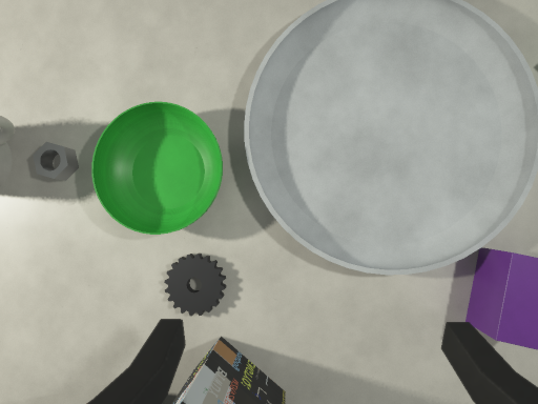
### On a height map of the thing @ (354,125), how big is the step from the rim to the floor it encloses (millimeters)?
Approx. 19 mm.

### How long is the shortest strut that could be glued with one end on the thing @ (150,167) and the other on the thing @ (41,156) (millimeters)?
Approx. 38 mm.

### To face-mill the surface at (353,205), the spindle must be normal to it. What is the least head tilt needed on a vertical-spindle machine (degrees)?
Approx. 0°.

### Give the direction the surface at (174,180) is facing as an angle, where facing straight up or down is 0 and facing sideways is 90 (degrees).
Approx. 0°.

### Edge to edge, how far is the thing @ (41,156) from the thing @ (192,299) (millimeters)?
Approx. 136 mm.

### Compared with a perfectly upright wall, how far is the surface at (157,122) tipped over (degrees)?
Approx. 50°.

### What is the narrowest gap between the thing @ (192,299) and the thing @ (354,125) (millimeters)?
Approx. 71 mm.

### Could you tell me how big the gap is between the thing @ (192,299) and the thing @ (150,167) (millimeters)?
Approx. 28 mm.

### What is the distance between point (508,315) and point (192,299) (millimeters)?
Approx. 260 mm.

